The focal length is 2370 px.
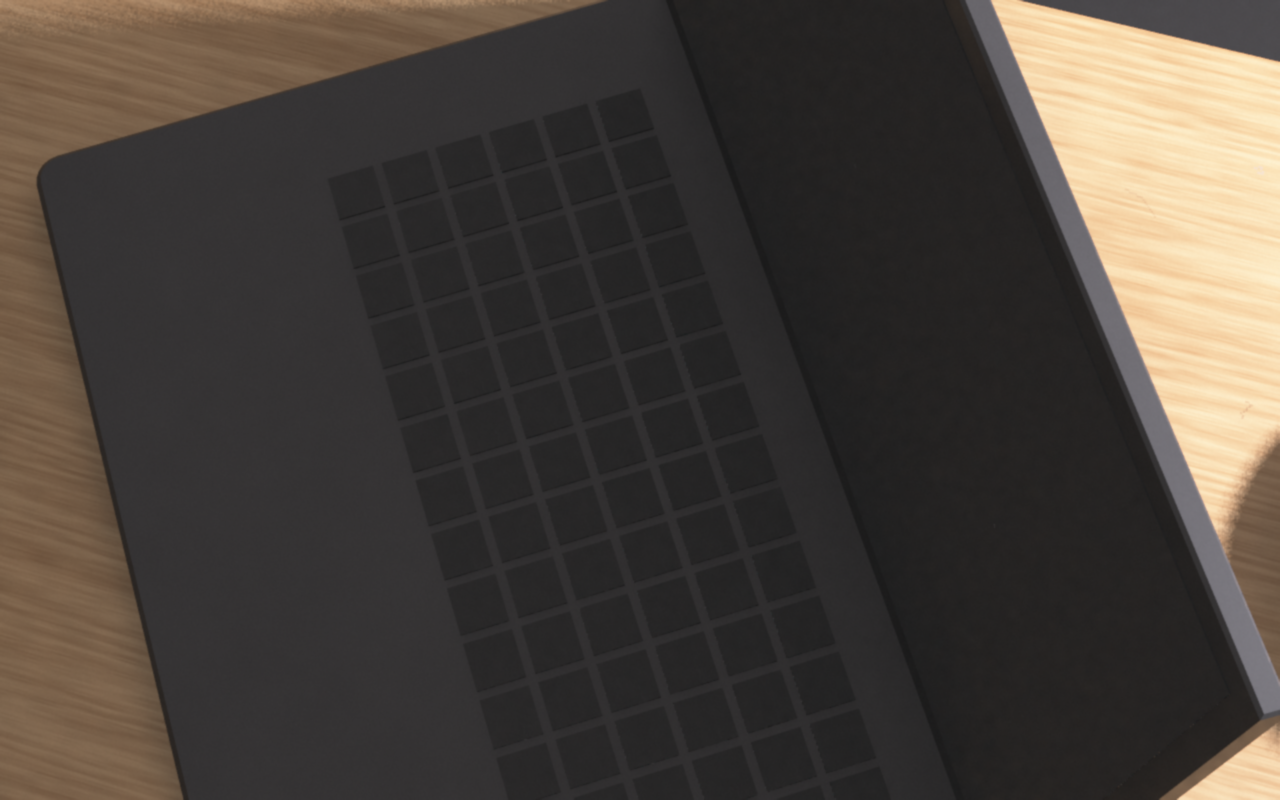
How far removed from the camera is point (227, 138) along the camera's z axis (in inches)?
31.91

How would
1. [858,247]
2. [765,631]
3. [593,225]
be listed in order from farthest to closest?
[593,225]
[765,631]
[858,247]

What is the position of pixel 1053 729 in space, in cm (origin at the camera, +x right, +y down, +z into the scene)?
(11.0, 8.8, 63.1)

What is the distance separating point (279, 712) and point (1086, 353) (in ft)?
0.984

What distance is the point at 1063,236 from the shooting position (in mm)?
561

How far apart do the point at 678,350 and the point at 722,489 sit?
5.0cm

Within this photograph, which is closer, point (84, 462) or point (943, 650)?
point (943, 650)

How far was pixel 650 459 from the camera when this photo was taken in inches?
30.01

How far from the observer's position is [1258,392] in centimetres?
77.6

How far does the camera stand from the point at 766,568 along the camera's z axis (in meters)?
0.746

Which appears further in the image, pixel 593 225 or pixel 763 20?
pixel 593 225

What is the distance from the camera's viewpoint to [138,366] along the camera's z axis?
78.0cm

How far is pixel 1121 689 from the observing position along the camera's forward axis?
58.3 centimetres

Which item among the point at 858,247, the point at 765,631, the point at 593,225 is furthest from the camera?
the point at 593,225

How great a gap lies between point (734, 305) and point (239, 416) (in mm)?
166

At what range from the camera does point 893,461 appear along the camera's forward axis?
0.704 meters

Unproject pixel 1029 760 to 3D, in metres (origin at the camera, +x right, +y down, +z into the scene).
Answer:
(0.107, 0.099, 0.652)

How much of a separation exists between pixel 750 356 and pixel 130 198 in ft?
0.715

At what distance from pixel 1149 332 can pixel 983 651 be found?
0.547 feet

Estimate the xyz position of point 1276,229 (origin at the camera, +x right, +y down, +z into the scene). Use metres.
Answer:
(0.214, -0.057, 0.798)

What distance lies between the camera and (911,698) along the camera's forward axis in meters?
0.731

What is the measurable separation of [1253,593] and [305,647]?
0.985ft

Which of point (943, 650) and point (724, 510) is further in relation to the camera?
point (724, 510)
